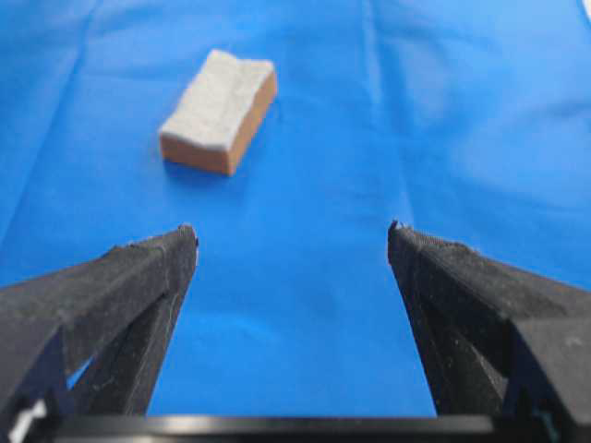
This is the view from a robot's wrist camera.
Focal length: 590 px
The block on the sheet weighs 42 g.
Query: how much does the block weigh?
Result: The block weighs 42 g.
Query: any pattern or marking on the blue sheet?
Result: plain blue with fold creases
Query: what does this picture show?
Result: A wrist camera view of two dark gripper fingers over a creased blue sheet, with a small tan and grey block lying on it.
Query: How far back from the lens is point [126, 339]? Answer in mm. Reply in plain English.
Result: Maybe 136 mm.
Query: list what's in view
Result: two dark gripper fingers, a tan and grey block, a blue sheet
